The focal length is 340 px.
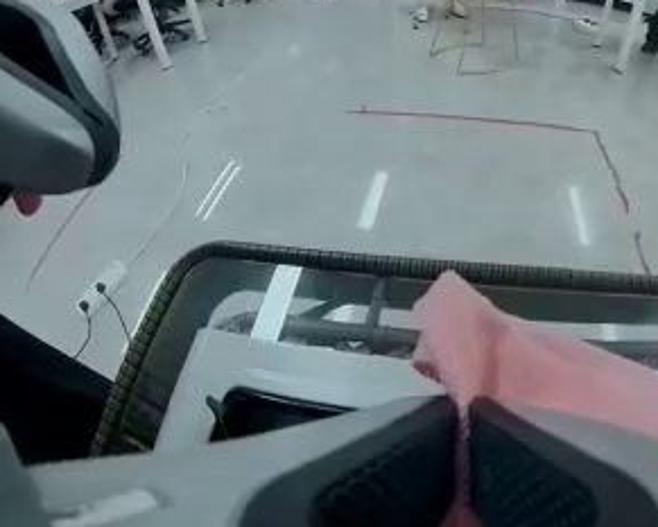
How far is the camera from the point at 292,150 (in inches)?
59.50

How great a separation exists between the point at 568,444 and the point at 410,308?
17.7 cm

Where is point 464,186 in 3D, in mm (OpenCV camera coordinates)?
(488, -286, 1166)

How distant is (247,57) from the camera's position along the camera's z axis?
7.645ft

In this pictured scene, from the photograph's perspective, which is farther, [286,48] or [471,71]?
[286,48]

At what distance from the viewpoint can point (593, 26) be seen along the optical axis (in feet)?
6.161

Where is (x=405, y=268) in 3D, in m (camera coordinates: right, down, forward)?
(0.055, 0.004, 0.246)

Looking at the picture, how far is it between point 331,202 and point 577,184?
964mm

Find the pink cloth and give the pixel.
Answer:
[582, 374]

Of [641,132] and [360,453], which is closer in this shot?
[360,453]

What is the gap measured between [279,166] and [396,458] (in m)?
1.477

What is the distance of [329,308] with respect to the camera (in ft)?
0.835

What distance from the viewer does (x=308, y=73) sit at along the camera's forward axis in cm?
196.8

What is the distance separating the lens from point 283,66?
2.106 metres

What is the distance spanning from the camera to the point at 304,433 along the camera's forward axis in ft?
0.284

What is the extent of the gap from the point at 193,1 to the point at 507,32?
8.564 ft

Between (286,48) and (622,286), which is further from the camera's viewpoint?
(286,48)

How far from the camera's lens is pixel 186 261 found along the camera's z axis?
29.6cm
